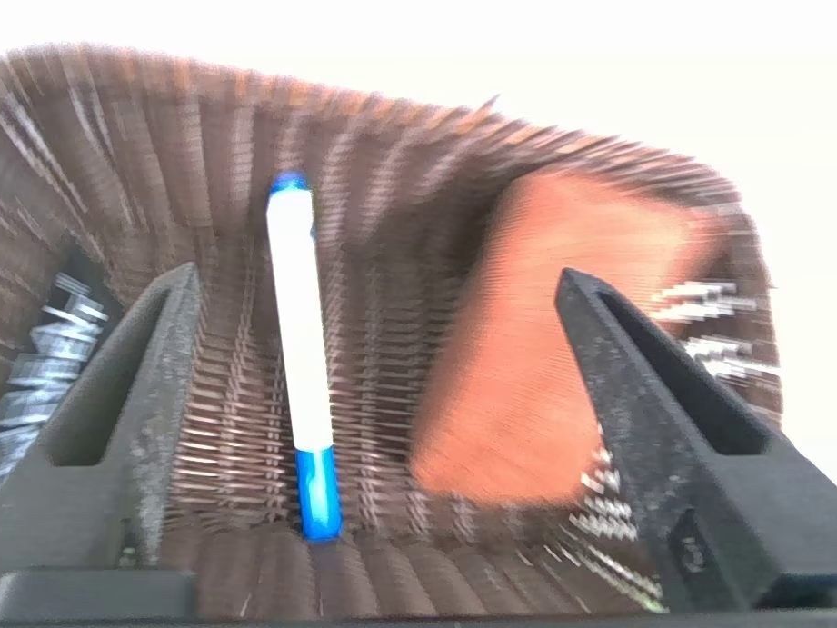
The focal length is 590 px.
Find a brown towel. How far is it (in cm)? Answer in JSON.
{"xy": [507, 429], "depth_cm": 22.8}
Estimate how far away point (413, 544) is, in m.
0.26
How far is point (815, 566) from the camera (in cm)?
6.4
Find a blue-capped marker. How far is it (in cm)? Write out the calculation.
Pixel: (289, 202)
Opposite edges: (286, 172), (319, 540)
Span in the image = √((319 - 286)² + (540 - 172)²) = 369 px
Actual span ≈ 16.1 cm
Depth = focal length × actual span / span in the image = 590 × 16.1 / 369 = 25.7 cm
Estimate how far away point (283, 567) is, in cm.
22.6
